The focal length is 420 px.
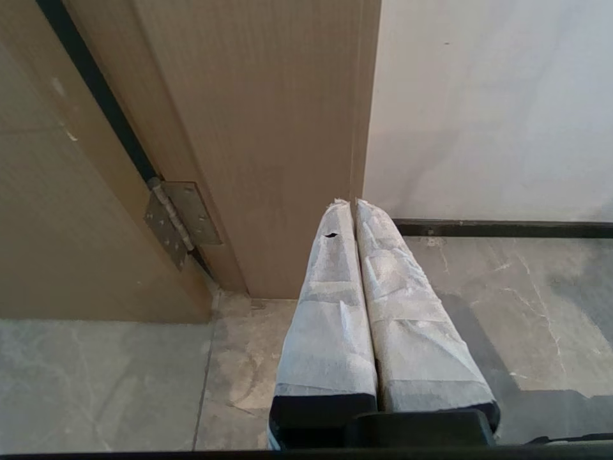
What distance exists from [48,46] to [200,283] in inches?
17.28

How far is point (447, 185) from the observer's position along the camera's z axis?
0.738 meters

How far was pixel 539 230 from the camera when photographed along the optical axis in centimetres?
84.5

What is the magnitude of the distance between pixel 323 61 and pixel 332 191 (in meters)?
0.181

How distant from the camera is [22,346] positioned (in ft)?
2.475

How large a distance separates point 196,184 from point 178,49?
20.0 cm

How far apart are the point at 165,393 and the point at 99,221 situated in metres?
0.354

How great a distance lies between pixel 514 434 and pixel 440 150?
472 mm

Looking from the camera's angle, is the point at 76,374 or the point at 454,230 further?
the point at 454,230

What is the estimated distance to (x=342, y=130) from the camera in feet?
1.393

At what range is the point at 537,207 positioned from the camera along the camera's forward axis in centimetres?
78.4

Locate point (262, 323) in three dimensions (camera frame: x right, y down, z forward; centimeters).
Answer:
(-8.1, 17.3, 77.0)

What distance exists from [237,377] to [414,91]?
0.538 meters

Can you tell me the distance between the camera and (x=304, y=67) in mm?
364

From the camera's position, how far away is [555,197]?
29.70 inches

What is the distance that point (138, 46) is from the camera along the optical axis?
36.8 centimetres

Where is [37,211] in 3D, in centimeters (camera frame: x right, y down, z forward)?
(-30.1, -2.1, 47.2)

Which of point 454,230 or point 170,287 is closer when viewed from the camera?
point 170,287

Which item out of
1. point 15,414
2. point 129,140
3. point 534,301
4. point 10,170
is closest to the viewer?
point 10,170

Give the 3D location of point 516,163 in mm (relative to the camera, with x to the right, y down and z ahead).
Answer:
(348, -110, 681)

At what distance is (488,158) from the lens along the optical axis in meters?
0.675

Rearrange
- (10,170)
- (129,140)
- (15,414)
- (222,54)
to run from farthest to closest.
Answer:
(15,414) → (129,140) → (10,170) → (222,54)

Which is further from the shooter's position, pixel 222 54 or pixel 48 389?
pixel 48 389
